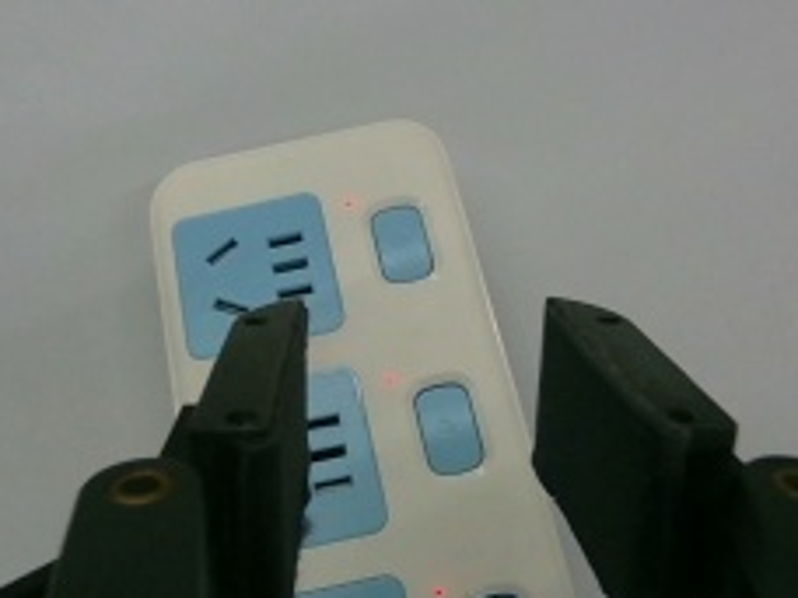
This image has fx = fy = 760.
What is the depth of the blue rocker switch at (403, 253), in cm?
17.8
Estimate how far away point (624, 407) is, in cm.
7.9
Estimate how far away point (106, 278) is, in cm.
20.2
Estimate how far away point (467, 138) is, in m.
0.211
